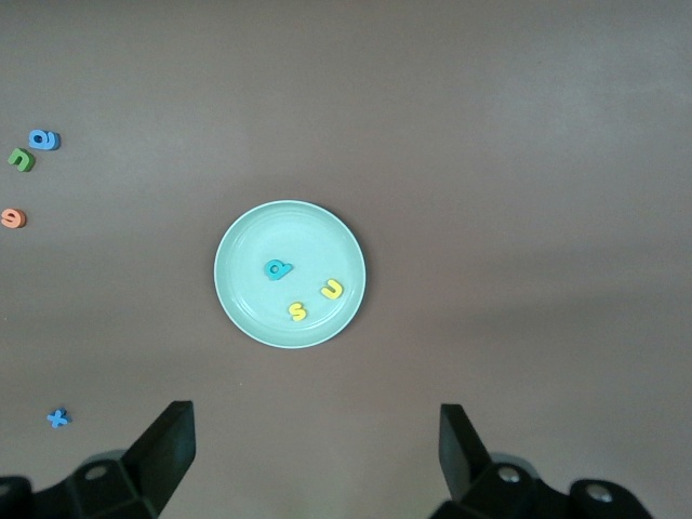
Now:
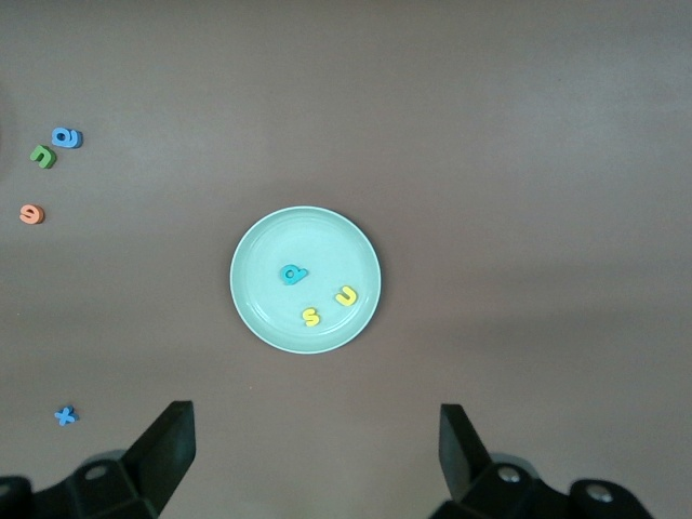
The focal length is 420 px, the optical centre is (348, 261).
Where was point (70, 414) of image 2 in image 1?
[63, 417]
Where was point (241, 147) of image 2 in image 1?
[220, 143]
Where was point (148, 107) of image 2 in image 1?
[125, 106]
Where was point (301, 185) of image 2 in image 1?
[282, 179]
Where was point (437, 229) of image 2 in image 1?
[421, 219]
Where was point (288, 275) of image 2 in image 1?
[272, 270]
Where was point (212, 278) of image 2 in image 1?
[197, 276]
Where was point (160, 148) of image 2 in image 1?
[139, 147]
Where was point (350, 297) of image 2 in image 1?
[336, 290]
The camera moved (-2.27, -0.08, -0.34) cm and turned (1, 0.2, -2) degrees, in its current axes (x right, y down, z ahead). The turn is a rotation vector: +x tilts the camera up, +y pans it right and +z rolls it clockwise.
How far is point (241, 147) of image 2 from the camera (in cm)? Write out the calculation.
In image 1: (220, 143)
Lens distortion: small
With the camera's turn undone = (220, 143) rotated by (-1, -0.2, 2) degrees = (223, 146)
Parallax in x = 223 − 241 = -18 px
Pixels from centre = 223 − 348 = -125 px
Depth = (focal length × move right − pixels from centre × move ahead) / parallax = (420 × (-2.27) − (-125) × (-0.34)) / (-18) = (-953.4 − 42.5) / (-18) = -995.9 / (-18) = 55.3 cm
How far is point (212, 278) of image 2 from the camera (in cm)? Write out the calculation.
In image 1: (197, 276)
Lens distortion: small
With the camera's turn undone = (197, 276) rotated by (-1, -0.2, 2) degrees = (195, 278)
Parallax in x = 195 − 212 = -17 px
Pixels from centre = 195 − 348 = -153 px
Depth = (focal length × move right − pixels from centre × move ahead) / parallax = (420 × (-2.27) − (-153) × (-0.34)) / (-17) = (-953.4 − 52.02) / (-17) = -1005.42 / (-17) = 59.1 cm
